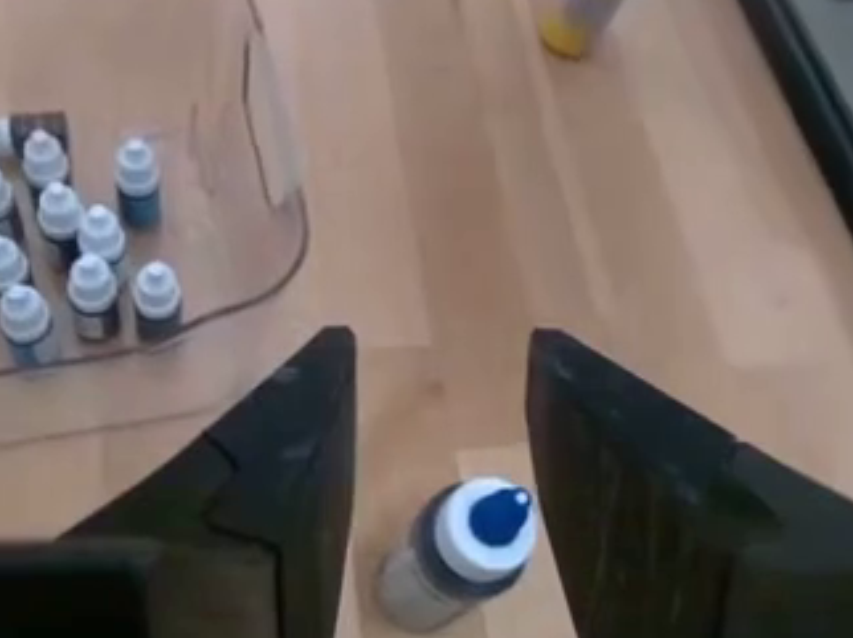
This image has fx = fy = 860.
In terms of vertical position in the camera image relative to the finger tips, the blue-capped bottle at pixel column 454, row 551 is further down.
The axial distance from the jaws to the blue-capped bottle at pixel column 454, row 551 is 102 millimeters.
